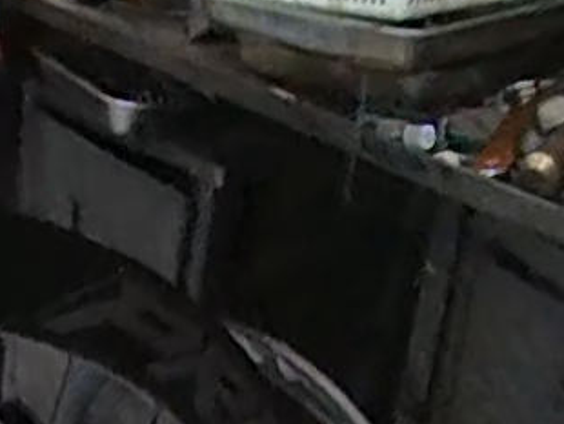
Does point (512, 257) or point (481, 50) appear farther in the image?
point (481, 50)

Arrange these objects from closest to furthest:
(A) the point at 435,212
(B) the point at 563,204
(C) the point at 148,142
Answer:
(B) the point at 563,204, (A) the point at 435,212, (C) the point at 148,142

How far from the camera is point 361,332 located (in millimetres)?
990

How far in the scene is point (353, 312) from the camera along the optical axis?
38.93 inches

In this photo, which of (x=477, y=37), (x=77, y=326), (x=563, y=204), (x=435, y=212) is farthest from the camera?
(x=477, y=37)

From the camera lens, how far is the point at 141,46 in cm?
109.2

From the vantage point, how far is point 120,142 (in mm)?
1118

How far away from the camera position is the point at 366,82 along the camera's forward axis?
36.37 inches

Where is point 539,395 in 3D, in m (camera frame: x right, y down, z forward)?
(0.206, 0.148, 0.854)

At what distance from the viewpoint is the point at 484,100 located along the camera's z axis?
1008 millimetres

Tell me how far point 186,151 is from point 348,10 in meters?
0.252

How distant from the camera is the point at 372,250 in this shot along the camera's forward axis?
946 mm

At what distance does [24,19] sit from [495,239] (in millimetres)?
649

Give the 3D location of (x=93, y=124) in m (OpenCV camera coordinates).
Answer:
(-0.207, -0.096, 1.140)

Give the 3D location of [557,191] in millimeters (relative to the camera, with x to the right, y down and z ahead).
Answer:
(204, -15, 801)

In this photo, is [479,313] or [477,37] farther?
[477,37]

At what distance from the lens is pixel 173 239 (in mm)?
1123

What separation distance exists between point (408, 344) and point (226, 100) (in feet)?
1.001

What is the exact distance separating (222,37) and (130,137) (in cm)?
14.5

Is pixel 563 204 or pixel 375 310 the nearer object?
pixel 563 204

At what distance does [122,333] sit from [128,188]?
2.634 ft

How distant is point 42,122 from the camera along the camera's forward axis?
1259 millimetres

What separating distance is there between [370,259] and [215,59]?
28.9cm
